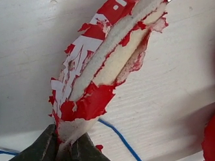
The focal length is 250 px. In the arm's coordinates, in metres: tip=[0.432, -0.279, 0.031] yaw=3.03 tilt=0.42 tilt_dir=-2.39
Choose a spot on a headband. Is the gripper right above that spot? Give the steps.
Headband: pixel (100, 69)
Going straight down, the gripper lands at: (63, 123)
Error right in the picture ~ 0.009 m
Error up in the picture ~ 0.050 m
Picture right, in the arm's axes = (cos(yaw), sin(yaw)) = (cos(3.03), sin(3.03)) = (-0.994, 0.111)
Picture up, in the arm's axes = (-sin(yaw), cos(yaw)) = (-0.111, -0.994)
Move = error right * picture right + error up * picture up = 0.009 * (-0.994, 0.111) + 0.050 * (-0.111, -0.994) = (-0.014, -0.049) m
Target = tip + move = (0.432, -0.279) + (-0.014, -0.049) = (0.418, -0.328) m
Length of the move = sqrt((-0.014)**2 + (-0.049)**2) = 0.051 m
Lined up (within 0.02 m)? 0.051 >= 0.02, so no
